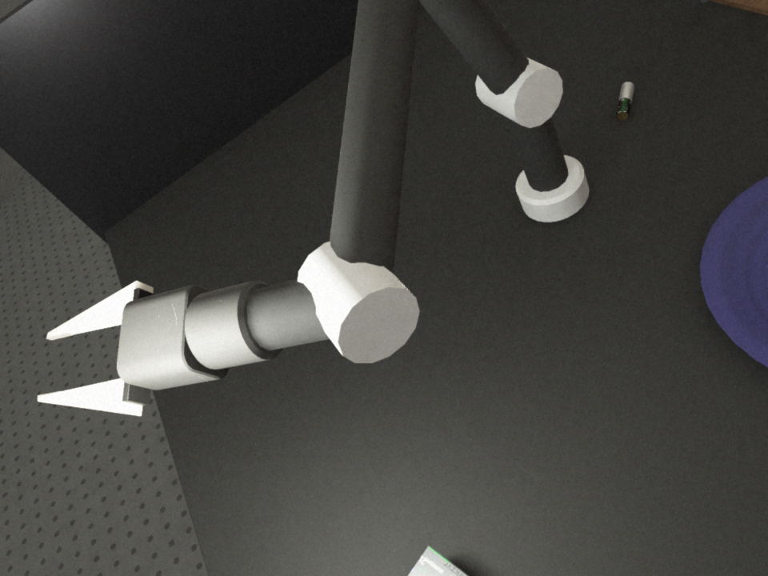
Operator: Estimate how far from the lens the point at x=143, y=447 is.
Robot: approximately 2031 mm
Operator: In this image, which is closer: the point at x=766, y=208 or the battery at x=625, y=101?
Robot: the point at x=766, y=208
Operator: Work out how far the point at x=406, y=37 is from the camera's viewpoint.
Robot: approximately 466 mm
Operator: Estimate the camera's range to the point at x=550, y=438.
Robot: approximately 598 mm
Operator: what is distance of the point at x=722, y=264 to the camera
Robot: approximately 611 mm
